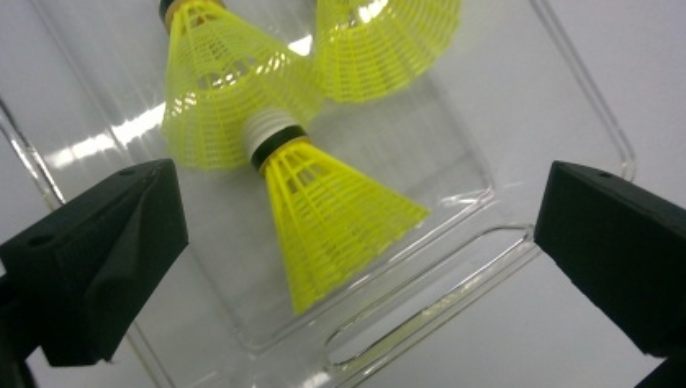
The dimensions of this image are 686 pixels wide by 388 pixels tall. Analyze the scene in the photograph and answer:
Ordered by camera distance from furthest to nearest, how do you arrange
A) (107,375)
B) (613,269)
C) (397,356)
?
(397,356) → (107,375) → (613,269)

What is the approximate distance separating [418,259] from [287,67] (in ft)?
0.41

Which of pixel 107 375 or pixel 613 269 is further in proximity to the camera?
pixel 107 375

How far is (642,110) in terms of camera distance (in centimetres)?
36.5

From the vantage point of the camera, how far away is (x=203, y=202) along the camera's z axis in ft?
0.57

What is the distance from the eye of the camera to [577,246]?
0.08m

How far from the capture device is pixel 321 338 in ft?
0.56

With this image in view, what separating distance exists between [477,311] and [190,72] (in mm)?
198

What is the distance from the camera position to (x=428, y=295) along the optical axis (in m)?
0.20

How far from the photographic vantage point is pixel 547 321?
23.0 cm

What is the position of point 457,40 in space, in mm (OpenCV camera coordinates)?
(90, -121, 278)

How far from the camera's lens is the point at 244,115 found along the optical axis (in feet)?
0.54

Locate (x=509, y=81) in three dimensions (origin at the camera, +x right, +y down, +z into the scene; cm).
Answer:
(13.7, -9.2, 28.9)

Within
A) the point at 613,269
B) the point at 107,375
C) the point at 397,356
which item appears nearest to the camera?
the point at 613,269

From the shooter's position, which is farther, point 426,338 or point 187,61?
point 426,338

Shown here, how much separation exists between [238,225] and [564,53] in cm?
34.2

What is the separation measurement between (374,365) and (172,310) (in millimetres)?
99

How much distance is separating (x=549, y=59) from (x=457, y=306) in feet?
0.83

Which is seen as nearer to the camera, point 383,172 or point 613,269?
point 613,269

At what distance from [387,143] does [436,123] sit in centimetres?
4.6

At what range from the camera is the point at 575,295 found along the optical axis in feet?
0.81

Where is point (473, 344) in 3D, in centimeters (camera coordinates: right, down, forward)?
(7.5, 8.7, 20.3)

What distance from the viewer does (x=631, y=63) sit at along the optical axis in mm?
387
